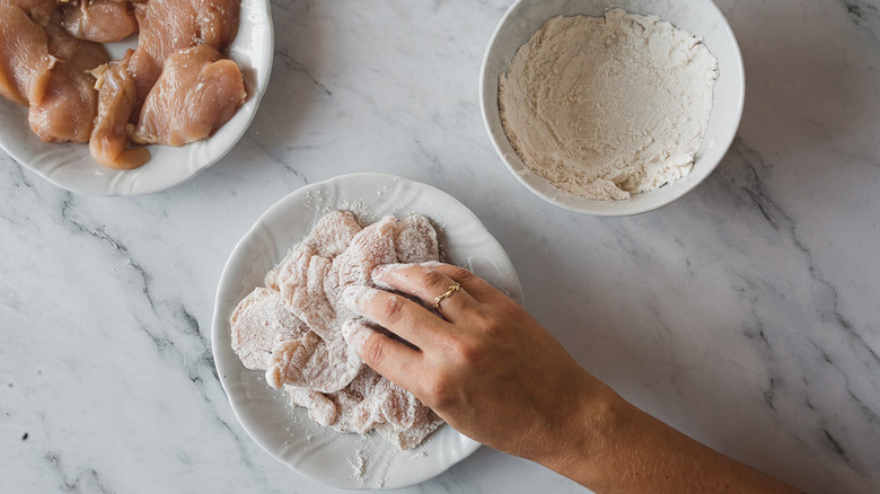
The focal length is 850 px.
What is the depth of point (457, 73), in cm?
60.6
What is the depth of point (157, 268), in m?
0.628
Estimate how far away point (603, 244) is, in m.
0.600
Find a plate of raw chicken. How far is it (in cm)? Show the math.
Pixel: (276, 323)
Opposite edges: (308, 476), (369, 174)
Size in the image = sqrt((369 - 308)**2 + (476 - 174)**2) = 308 px
Physical size ~ 20.9 cm
Depth = focal length * physical size / size in the image = 850 * 20.9 / 308 = 57.7 cm
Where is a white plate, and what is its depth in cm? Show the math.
Pixel: (270, 402)
Opposite edges: (310, 476), (378, 174)
Size in the image = sqrt((378 - 310)**2 + (476 - 174)**2) = 310 px
Physical size ~ 21.1 cm
Depth = focal length * physical size / size in the image = 850 * 21.1 / 310 = 57.9 cm
